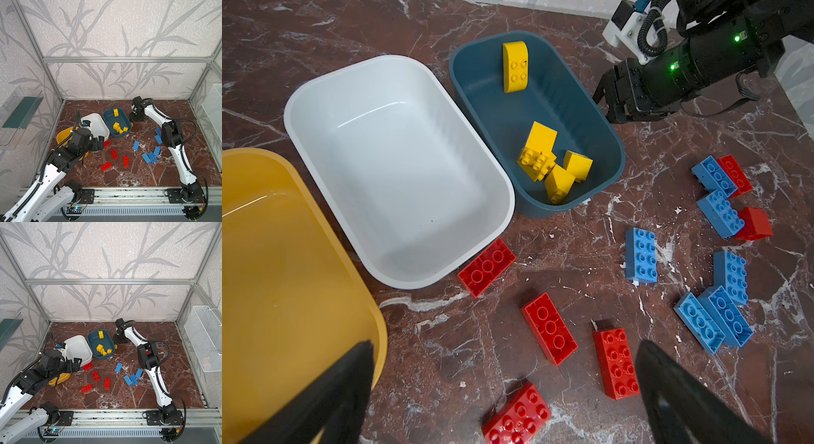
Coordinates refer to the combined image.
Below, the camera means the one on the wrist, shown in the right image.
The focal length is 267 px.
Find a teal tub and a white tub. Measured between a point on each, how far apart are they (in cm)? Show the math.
Teal tub: at (558, 93), depth ≈ 40.3 cm
White tub: at (398, 176), depth ≈ 33.5 cm
Difference in the image plane ≈ 24.9 cm
Depth difference = 40.3 - 33.5 = 6.8 cm
Distance = √(difference in the image plane² + depth difference²) = √(24.9² + 6.8²) = 25.8 cm
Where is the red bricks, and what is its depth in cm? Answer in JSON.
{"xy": [550, 328], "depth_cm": 29.8}
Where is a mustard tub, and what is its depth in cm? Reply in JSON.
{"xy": [229, 277], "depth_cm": 26.2}
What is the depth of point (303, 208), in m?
0.30
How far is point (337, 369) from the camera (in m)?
0.08
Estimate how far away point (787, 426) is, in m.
0.33
